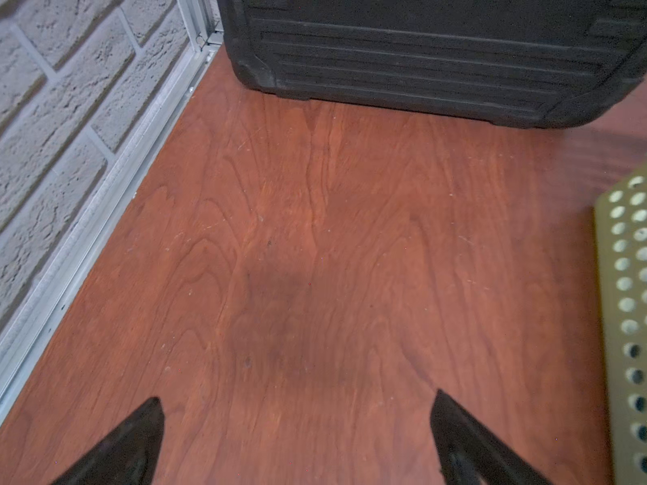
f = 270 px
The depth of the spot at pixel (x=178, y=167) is 10.9 in.
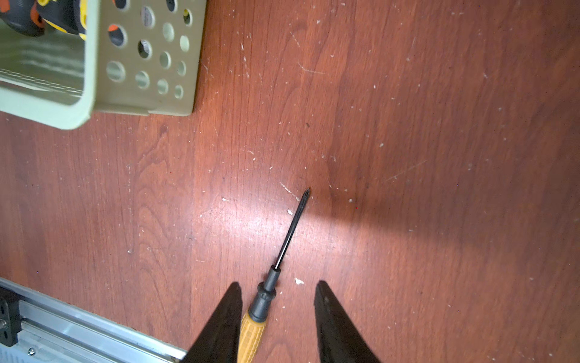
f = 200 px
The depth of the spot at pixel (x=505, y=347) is 5.6 in.
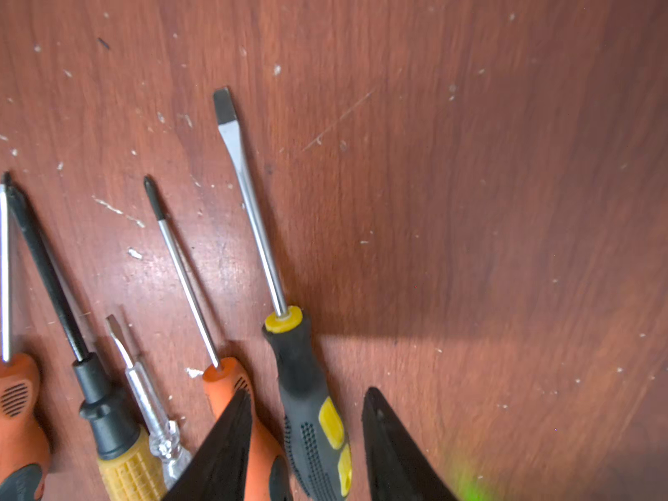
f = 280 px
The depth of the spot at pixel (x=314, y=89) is 3.4 in.
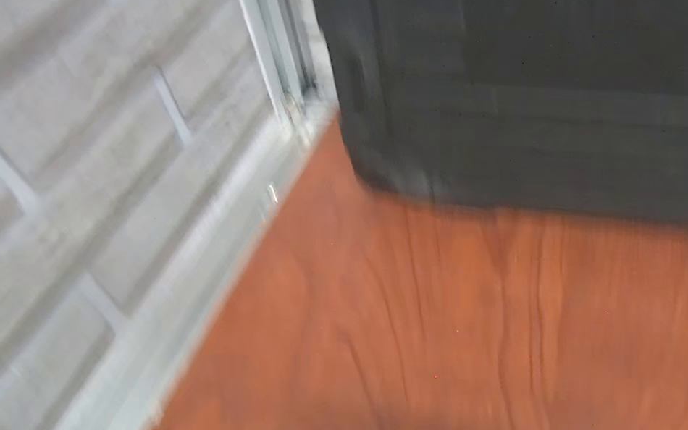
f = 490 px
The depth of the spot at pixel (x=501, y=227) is 11.4 in.
